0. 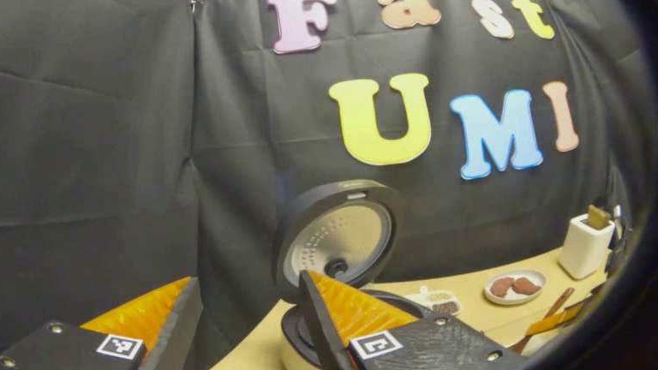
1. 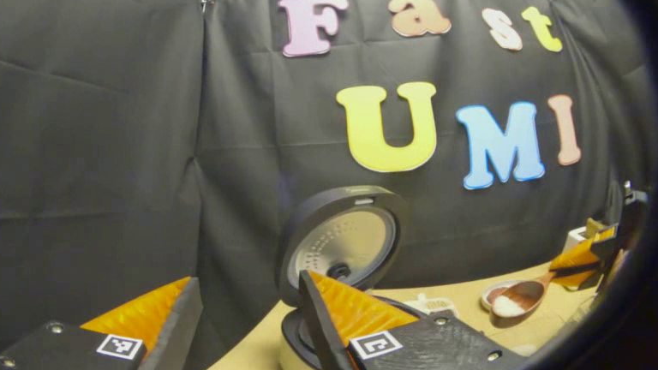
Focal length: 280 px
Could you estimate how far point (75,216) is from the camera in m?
0.455
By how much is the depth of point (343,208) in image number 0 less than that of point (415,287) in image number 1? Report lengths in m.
0.472
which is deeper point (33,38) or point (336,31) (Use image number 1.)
point (336,31)
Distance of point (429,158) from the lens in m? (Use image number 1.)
0.892
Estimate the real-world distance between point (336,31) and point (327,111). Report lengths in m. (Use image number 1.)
0.400
